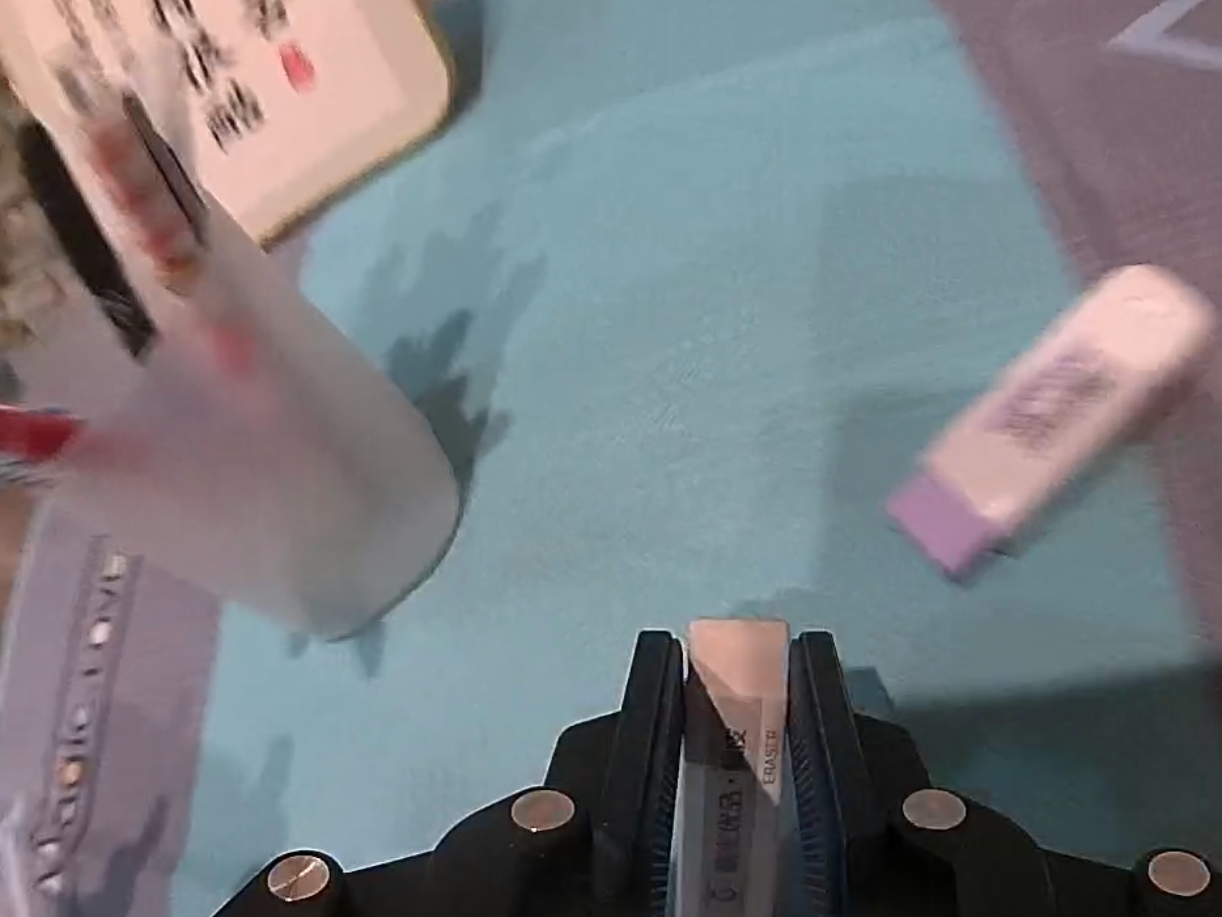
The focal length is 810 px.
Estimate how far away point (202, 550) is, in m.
0.14
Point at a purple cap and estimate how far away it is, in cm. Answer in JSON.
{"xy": [924, 506], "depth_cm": 14.5}
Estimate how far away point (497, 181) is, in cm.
26.4
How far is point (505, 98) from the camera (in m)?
0.29
